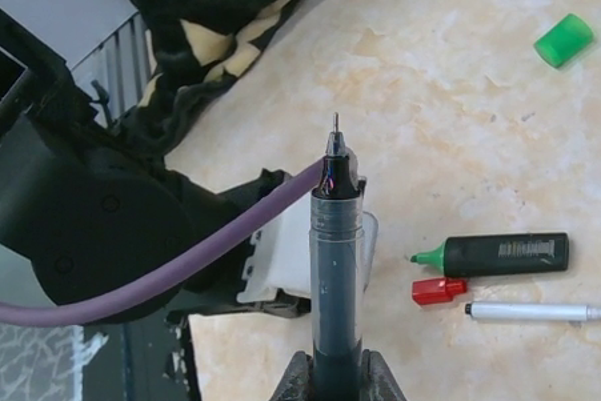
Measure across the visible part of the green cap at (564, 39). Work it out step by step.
Real size ~ 3.4 cm
Edges: (544, 58), (585, 22)
Apparent size = sqrt((585 - 544)**2 + (58 - 22)**2) = 55 px
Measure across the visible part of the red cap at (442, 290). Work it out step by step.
Real size ~ 3.4 cm
Edges: (412, 293), (466, 288)
Apparent size = sqrt((466 - 412)**2 + (293 - 288)**2) = 54 px
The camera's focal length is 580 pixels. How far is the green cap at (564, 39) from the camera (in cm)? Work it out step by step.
Distance = focal length * real size / apparent size = 580 * 3.4 / 55 = 35.9 cm
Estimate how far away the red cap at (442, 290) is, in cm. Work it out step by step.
Distance = focal length * real size / apparent size = 580 * 3.4 / 54 = 36.5 cm
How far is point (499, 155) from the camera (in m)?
0.392
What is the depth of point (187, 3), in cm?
54.2
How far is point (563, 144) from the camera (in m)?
0.370
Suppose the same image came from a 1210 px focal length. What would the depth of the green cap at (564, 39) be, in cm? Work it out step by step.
Distance = focal length * real size / apparent size = 1210 * 3.4 / 55 = 74.8 cm
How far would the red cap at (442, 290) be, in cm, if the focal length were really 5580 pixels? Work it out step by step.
Distance = focal length * real size / apparent size = 5580 * 3.4 / 54 = 351.3 cm
